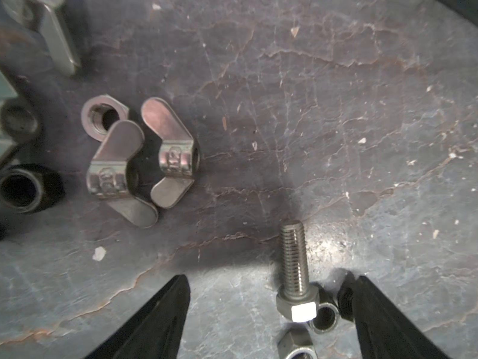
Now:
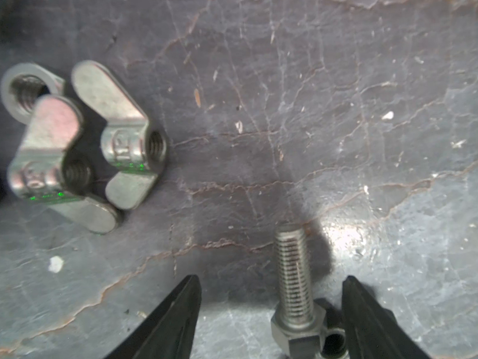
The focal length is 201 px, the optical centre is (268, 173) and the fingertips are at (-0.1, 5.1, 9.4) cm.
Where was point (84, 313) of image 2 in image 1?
[119, 297]
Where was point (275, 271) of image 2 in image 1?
[278, 258]
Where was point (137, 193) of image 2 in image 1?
[176, 195]
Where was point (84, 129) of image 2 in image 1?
[143, 145]
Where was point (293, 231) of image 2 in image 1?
[294, 224]
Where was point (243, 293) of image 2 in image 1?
[252, 277]
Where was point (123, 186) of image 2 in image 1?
[165, 188]
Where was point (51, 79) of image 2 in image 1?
[120, 107]
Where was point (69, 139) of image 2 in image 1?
[132, 152]
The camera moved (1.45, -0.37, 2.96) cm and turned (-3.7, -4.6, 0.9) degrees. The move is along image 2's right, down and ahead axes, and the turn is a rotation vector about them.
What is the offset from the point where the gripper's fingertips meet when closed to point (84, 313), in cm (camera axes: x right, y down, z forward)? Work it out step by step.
Same point in image 1: (119, 297)
Lens distortion: small
With the camera's turn undone = (119, 297) rotated by (3.7, 4.6, -0.9) degrees = (149, 276)
Parallax in x = 149 - 84 = 65 px
Pixels from centre = 149 - 268 = -119 px
Depth = (focal length · move right - pixels from centre · move ahead) / parallax = (201 · 1.45 - (-119) · 2.96) / 65 = (291.45 - (-352.24)) / 65 = 643.69 / 65 = 9.9 cm
Right of the camera ≈ -9.1 cm
Down from the camera ≈ 6.4 cm
From the fingertips = (right, down, depth) - fingertips = (-9.1, 6.4, 9.9) - (-0.1, 5.1, 9.4) = (-9.0, 1.3, 0.5) cm
Between the fingers? no
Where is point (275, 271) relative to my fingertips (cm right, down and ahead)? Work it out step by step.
Same point in image 1: (278, 258)
Lens distortion: small
With the camera's turn undone = (278, 258) rotated by (3.7, 4.6, -0.9) degrees = (295, 243)
Parallax in y = 243 - 271 = -28 px
Pixels from centre = 243 - 173 = 70 px
Depth = (focal length · move down - pixels from centre · move ahead) / parallax = (201 · (-0.37) - 70 · 2.96) / (-28) = (-74.37 - 207.2) / (-28) = -281.57 / (-28) = 10.1 cm
Right of the camera ≈ 0.3 cm
Down from the camera ≈ 4.6 cm
From the fingertips = (right, down, depth) - fingertips = (0.3, 4.6, 10.1) - (-0.1, 5.1, 9.4) = (0.4, -0.5, 0.7) cm
Between the fingers? maybe
